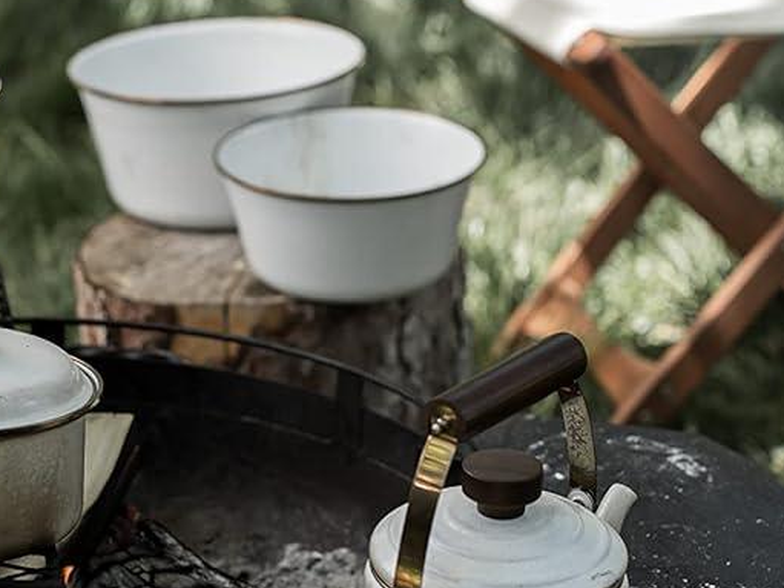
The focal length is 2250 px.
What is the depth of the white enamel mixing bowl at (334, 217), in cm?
295.3
